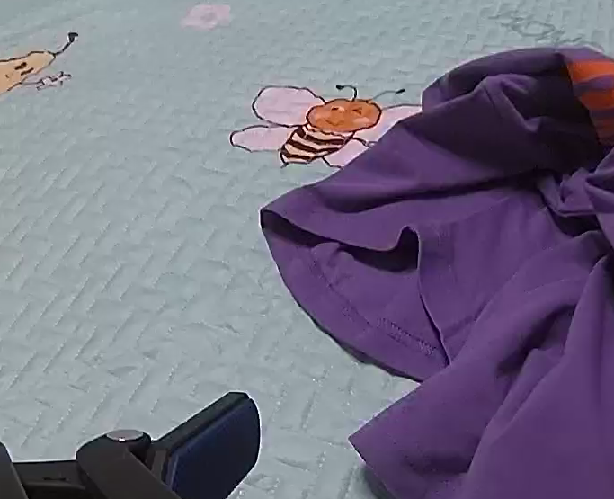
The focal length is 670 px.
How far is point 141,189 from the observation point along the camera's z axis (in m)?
0.391

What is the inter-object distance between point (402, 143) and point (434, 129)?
19 millimetres

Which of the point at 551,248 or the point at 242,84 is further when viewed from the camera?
the point at 242,84

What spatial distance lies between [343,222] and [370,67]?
16.9cm

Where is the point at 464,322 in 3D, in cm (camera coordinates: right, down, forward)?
(6.9, 3.3, 28.8)

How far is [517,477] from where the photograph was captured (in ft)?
0.711

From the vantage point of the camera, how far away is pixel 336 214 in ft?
1.137

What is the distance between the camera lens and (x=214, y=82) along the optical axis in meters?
0.475

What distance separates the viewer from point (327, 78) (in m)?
0.460

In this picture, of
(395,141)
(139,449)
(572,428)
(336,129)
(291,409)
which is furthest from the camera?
(336,129)

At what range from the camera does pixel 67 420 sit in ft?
0.913

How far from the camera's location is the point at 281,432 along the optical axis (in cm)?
26.2

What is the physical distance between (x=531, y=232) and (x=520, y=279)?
0.117 feet

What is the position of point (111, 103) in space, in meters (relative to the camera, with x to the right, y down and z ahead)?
(-0.148, -0.105, 0.472)

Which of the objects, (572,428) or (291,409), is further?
(291,409)

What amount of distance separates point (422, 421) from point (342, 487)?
41 millimetres

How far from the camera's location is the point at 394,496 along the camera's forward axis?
0.236 m
